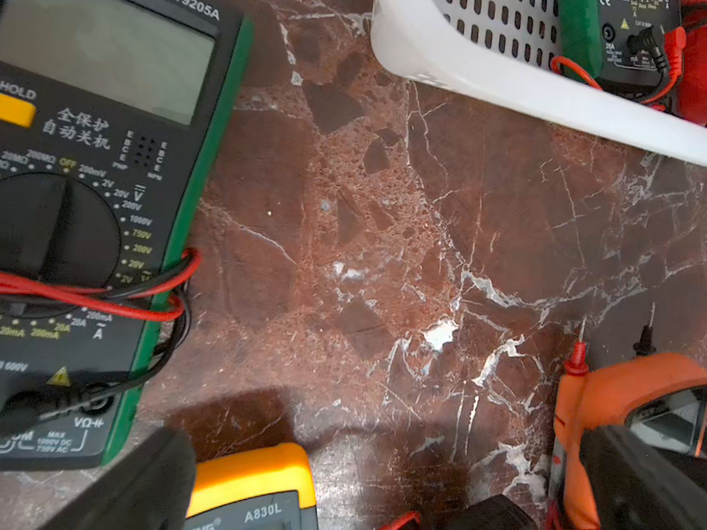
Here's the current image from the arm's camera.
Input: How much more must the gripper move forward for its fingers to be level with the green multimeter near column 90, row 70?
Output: 8.8 cm
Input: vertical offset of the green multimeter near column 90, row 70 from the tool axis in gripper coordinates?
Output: up: 6.5 cm
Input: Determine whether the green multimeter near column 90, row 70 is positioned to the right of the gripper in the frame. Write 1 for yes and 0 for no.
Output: 0
